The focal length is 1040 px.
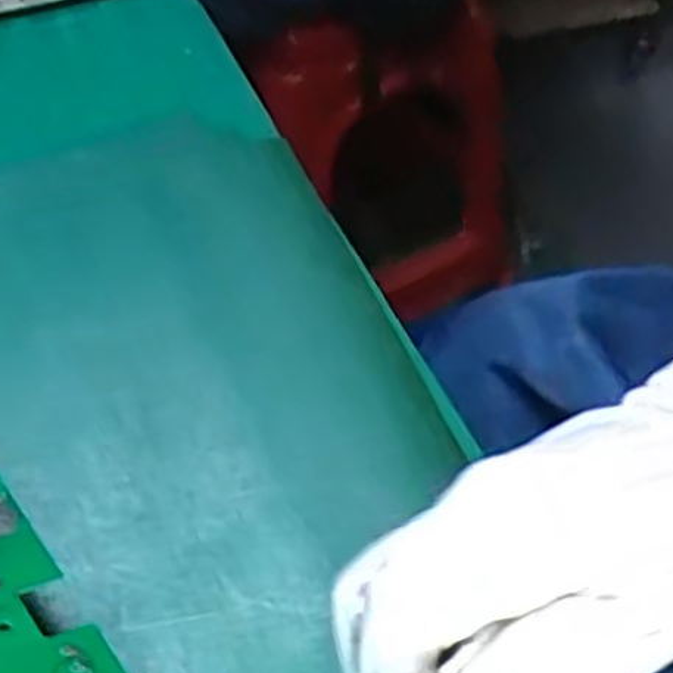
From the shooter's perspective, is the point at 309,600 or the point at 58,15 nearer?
the point at 309,600

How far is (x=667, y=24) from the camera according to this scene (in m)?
1.698

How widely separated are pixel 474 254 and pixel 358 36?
0.331m

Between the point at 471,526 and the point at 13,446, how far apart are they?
7.38 inches

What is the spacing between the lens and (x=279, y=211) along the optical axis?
44.8cm

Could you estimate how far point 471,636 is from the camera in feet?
0.735

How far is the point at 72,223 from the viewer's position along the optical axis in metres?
0.443

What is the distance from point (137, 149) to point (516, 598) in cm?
30.8

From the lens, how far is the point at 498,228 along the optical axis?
1.265m

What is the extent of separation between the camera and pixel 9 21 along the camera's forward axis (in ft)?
1.850

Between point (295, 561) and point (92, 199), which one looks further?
point (92, 199)

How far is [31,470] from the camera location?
35.8 cm

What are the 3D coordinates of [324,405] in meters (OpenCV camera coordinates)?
(-0.004, 0.026, 0.378)

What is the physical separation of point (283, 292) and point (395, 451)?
9.7 centimetres

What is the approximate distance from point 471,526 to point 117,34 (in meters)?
0.391

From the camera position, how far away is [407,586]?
234 millimetres

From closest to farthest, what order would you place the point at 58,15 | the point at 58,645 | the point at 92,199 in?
the point at 58,645, the point at 92,199, the point at 58,15

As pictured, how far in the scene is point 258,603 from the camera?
0.317m

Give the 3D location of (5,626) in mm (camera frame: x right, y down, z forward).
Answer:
(-83, 74, 263)

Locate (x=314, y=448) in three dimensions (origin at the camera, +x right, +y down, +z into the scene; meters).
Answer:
(-0.007, 0.040, 0.362)

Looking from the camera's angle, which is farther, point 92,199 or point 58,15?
point 58,15

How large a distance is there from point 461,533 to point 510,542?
0.039 ft

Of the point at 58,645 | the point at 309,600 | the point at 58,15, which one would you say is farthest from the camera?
the point at 58,15
